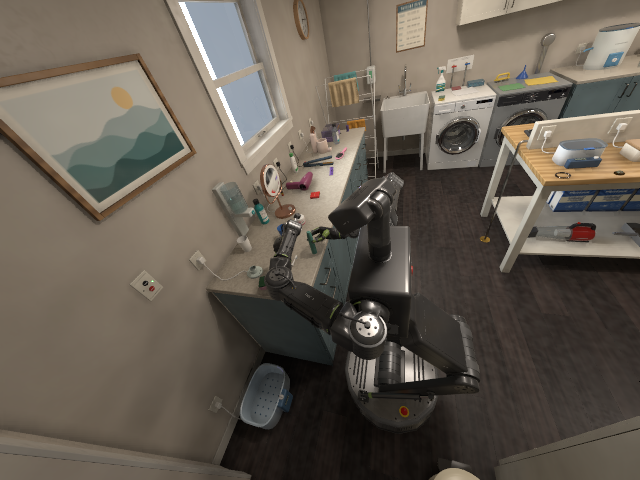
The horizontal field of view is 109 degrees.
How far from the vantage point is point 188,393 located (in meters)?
1.158

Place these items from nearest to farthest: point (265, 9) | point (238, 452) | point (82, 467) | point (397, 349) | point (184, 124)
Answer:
1. point (82, 467)
2. point (184, 124)
3. point (397, 349)
4. point (238, 452)
5. point (265, 9)

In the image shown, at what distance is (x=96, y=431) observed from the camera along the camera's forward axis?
0.804m

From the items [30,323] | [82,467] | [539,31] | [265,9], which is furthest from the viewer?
[539,31]

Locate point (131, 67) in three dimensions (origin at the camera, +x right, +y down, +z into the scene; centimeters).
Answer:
(-71.4, -65.3, 87.2)

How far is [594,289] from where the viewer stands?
1.634 meters

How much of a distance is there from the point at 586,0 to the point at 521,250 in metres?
2.736

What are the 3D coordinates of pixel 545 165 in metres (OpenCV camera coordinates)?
(1.366, -0.451, 1.395)

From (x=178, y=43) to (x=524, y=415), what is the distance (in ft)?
8.398

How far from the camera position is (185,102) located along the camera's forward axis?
1.102m

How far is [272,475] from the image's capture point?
1280 millimetres

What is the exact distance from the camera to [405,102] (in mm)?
3122

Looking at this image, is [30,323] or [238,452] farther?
[238,452]

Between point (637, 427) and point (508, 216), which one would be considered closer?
point (637, 427)

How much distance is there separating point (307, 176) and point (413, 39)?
247.4 centimetres

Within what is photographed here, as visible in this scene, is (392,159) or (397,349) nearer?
(397,349)

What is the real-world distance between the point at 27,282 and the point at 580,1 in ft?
14.841

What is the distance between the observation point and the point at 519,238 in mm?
1624

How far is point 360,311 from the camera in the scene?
0.625m

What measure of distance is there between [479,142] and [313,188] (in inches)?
94.06

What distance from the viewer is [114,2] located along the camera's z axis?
823 millimetres

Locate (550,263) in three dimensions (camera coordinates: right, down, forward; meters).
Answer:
(1.847, 0.188, 1.845)

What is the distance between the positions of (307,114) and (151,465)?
2781mm
